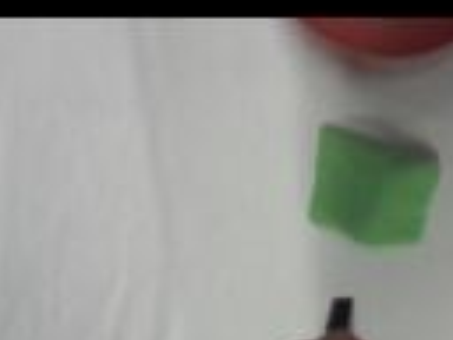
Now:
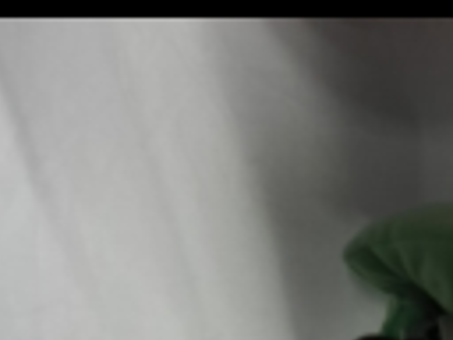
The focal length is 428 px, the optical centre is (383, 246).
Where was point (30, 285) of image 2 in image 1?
[126, 168]
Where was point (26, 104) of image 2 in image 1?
[145, 66]
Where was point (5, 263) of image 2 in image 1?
[115, 153]
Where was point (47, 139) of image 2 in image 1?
[153, 87]
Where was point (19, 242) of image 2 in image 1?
[125, 143]
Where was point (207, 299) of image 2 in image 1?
[226, 195]
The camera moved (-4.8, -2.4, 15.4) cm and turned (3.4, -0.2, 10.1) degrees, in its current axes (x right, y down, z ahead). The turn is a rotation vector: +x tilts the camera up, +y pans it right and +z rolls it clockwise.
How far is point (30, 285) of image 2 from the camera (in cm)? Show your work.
In image 1: (126, 168)
Lens distortion: small
With the camera's turn undone = (126, 168) rotated by (-3.4, 0.2, -10.1) degrees = (122, 240)
Shift in x = 122 - 30 = 92 px
Pixels from centre = 122 - 383 = -261 px
Depth = (focal length · move right - pixels from centre · move ahead) / shift = (428 · (-4.8) - (-261) · 15.4) / 92 = (-2054.4 - (-4019.4)) / 92 = 1965 / 92 = 21.4 cm
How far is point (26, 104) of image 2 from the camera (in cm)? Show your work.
In image 1: (145, 66)
Lens distortion: small
With the camera's turn undone = (145, 66) rotated by (-3.4, 0.2, -10.1) degrees = (127, 138)
Shift in x = 127 - 26 = 101 px
Pixels from centre = 127 - 383 = -256 px
Depth = (focal length · move right - pixels from centre · move ahead) / shift = (428 · (-4.8) - (-256) · 15.4) / 101 = (-2054.4 - (-3942.4)) / 101 = 1888 / 101 = 18.7 cm
